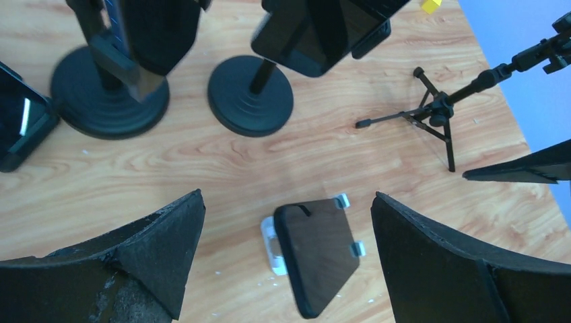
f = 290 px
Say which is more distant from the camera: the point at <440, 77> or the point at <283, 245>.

the point at <440, 77>

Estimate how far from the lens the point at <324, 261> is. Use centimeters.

21 centimetres

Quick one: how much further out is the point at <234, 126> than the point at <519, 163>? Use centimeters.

13 centimetres

